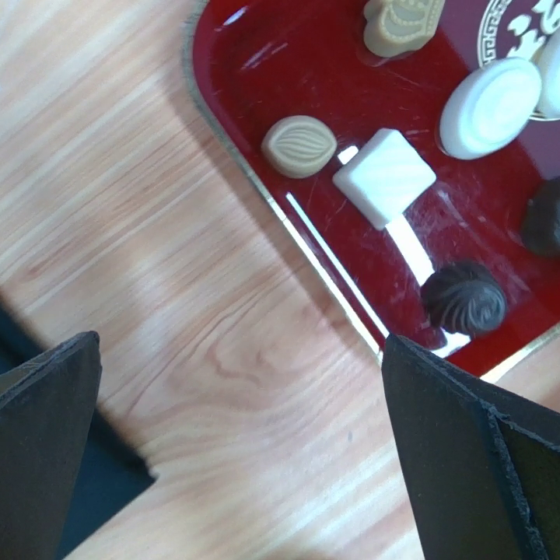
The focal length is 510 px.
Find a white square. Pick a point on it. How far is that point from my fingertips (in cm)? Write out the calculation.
Where the fingertips would meet: pixel (241, 349), depth ≈ 14.9 cm
White square: pixel (386, 176), depth ≈ 17.9 cm
Forward = object depth - fingertip depth = 17.9 - 14.9 = 3.0 cm
Right of the fingertips ≈ 5.2 cm
Down from the fingertips ≈ -5.8 cm
Straight-line distance = √(forward² + right² + down²) = √(3.0² + 5.2² + (-5.8)²) = 8.3 cm
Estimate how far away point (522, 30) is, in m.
0.182
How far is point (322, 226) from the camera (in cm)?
19.0
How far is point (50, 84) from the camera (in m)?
0.178
